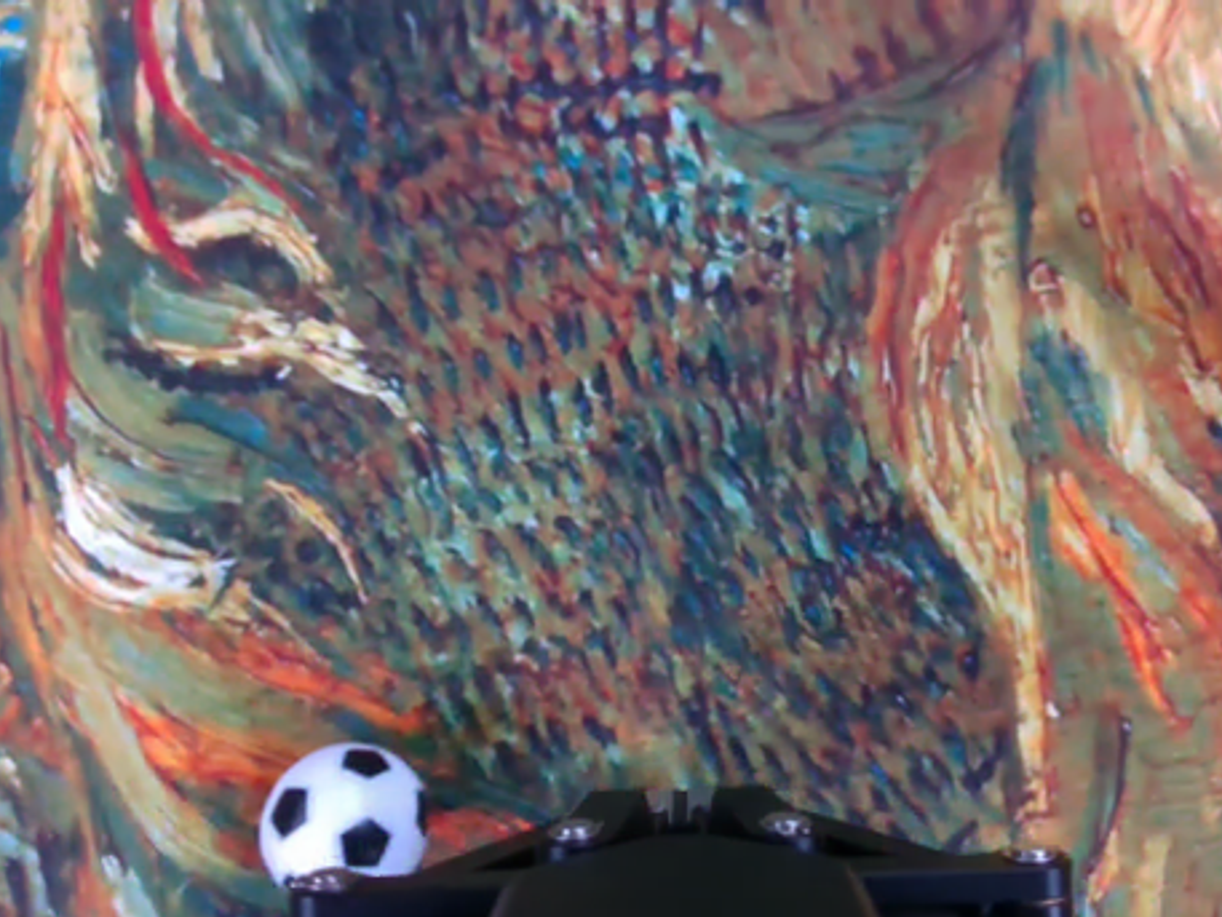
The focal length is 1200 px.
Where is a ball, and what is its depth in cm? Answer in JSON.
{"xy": [343, 819], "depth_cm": 24.8}
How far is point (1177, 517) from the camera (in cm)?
29.4
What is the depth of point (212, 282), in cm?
28.4
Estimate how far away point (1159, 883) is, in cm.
29.8
